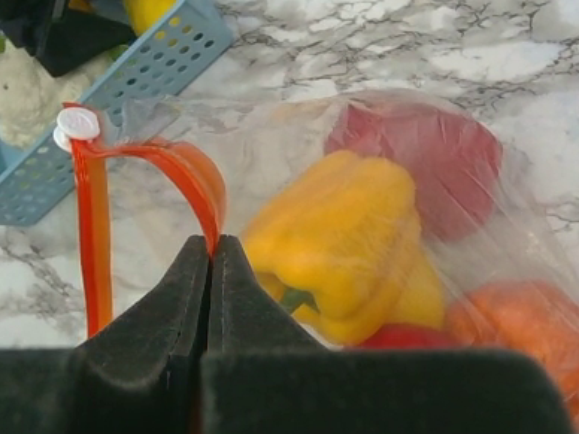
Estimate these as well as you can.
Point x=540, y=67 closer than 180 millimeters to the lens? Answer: No.
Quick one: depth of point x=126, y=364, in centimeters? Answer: It's roughly 7.4 centimeters from the lens.
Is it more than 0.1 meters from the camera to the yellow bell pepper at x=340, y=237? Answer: Yes.
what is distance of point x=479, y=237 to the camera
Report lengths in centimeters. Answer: It's 32.2 centimeters away.
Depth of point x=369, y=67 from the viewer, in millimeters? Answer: Roughly 410 millimeters.
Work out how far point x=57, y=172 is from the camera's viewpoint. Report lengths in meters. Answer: 0.478 meters, roughly.
